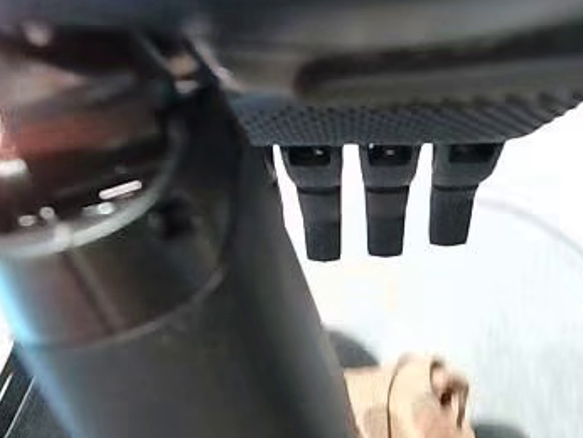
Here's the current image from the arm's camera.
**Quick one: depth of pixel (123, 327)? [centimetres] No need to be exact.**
5 cm

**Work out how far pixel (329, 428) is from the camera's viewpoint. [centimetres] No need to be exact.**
8 cm

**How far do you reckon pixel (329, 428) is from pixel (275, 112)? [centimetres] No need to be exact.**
5 cm

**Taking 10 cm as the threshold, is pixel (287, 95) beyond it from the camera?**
no

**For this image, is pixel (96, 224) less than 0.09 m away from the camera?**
yes

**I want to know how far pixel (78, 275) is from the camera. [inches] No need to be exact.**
2 in

